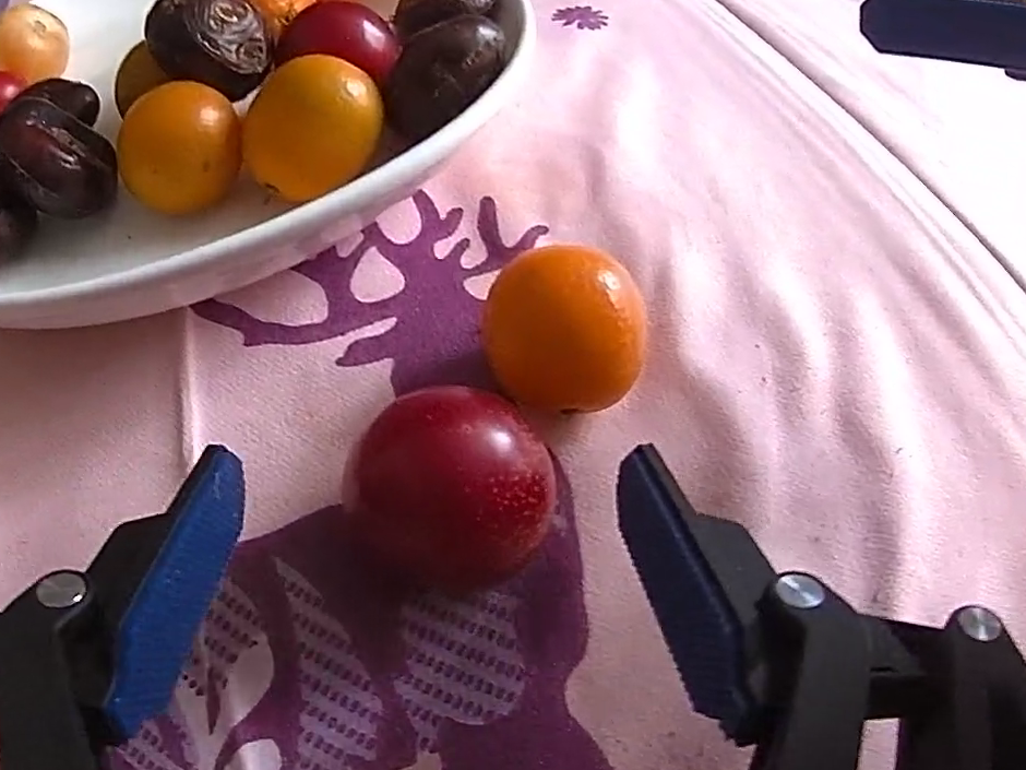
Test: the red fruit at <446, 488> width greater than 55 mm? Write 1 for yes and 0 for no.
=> 0
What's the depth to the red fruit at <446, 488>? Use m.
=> About 0.106 m.
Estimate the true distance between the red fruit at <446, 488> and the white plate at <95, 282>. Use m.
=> About 0.083 m.
